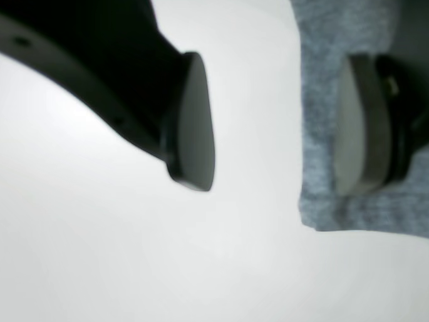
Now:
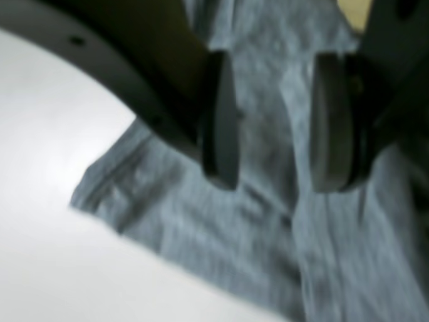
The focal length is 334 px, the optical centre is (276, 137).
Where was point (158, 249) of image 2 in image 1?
out of view
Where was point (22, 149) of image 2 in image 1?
out of view
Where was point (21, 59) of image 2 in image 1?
out of view
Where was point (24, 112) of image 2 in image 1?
out of view
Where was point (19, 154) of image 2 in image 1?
out of view
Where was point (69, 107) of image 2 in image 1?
out of view
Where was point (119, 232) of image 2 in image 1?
out of view
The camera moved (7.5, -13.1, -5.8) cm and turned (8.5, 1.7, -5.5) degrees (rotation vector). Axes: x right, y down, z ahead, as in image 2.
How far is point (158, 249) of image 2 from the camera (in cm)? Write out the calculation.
Match in image 1: out of view, so can't triangulate
Estimated depth ≈ 23.3 cm
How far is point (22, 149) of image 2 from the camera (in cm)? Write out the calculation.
Match in image 1: out of view, so can't triangulate
Estimated depth ≈ 25.0 cm
